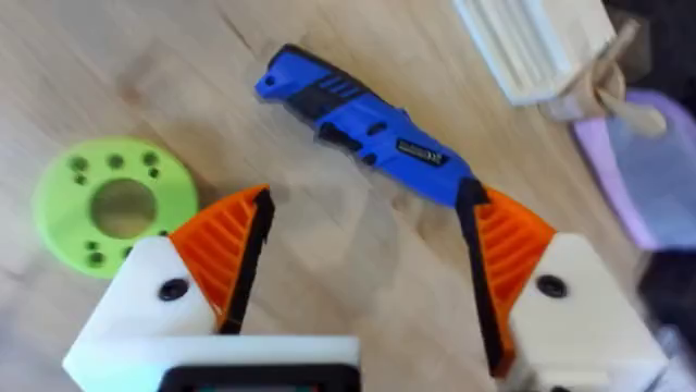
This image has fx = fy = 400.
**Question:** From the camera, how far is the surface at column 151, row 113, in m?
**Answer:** 0.273 meters

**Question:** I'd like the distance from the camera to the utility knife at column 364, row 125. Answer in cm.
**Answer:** 30.0 centimeters

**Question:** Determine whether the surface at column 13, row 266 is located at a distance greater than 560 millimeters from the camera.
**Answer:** no

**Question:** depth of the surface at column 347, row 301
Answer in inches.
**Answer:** 13.1 inches

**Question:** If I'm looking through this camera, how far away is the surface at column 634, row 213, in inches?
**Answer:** 18.3 inches

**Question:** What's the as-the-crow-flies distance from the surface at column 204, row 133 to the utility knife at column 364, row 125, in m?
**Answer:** 0.117 meters

